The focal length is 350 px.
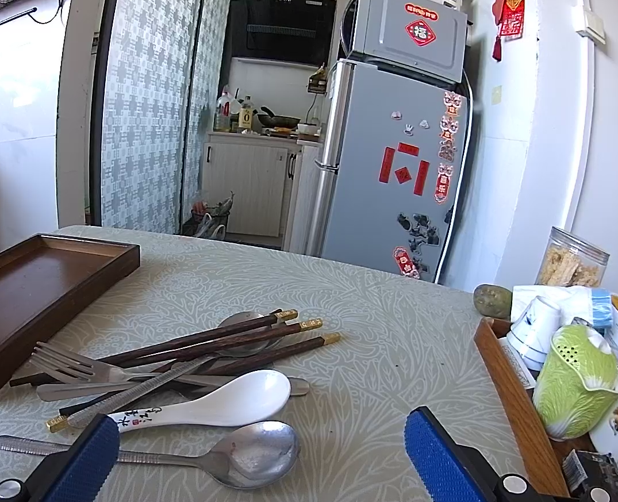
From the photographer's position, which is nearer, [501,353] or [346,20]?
[501,353]

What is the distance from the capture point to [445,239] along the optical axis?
995 millimetres

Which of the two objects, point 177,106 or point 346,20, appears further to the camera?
point 177,106

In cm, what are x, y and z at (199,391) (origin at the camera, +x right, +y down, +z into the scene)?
(-7.4, 9.6, 22.0)

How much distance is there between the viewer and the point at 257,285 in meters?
0.41

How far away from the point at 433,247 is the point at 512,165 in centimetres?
35.2

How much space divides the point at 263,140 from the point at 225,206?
511 millimetres

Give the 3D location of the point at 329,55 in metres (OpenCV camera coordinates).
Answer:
(0.192, -1.428, 2.287)

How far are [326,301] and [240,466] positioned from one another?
252mm

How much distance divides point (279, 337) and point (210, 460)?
0.434ft

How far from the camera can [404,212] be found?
972 millimetres

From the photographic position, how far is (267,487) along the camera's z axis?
6.27 inches

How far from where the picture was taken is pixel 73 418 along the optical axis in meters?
0.17

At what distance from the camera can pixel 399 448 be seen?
204mm

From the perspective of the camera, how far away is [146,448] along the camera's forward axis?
16.5 cm

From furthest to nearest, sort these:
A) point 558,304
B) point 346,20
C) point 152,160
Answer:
point 152,160
point 346,20
point 558,304

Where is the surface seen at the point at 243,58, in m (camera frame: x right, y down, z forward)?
(-0.436, -1.479, 2.370)

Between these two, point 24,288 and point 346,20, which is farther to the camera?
point 346,20

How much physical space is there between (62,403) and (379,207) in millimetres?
898

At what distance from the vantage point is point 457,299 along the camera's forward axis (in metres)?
0.49

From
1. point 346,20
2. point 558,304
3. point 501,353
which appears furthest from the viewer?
point 346,20

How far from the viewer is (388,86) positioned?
0.87 meters

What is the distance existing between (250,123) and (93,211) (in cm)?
150.3
